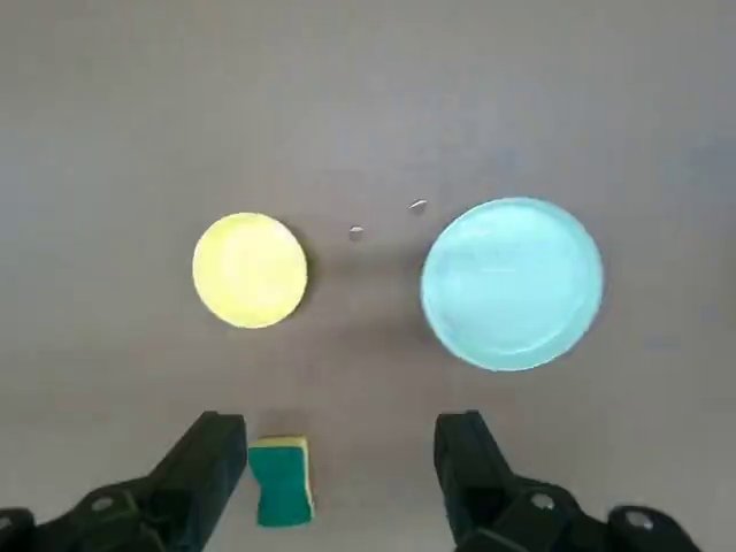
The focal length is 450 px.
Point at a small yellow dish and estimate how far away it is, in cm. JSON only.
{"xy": [250, 269], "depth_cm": 49.2}
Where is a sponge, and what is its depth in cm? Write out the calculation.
Location: (283, 480)
Edges: (276, 437), (285, 526)
Size in the image = √((285 - 276)² + (526 - 437)²) = 89 px
True size ≈ 10.9 cm
Distance from the camera = focal length × true size / size in the image = 450 × 10.9 / 89 = 55.1 cm
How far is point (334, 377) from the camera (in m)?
0.52
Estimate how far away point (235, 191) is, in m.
0.48
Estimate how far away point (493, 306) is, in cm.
48.2
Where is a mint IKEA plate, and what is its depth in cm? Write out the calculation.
Location: (512, 283)
Edges: (420, 284), (603, 284)
Size in the image = 603 - 420 = 183 px
True size ≈ 18.7 cm
Distance from the camera = focal length × true size / size in the image = 450 × 18.7 / 183 = 46.0 cm
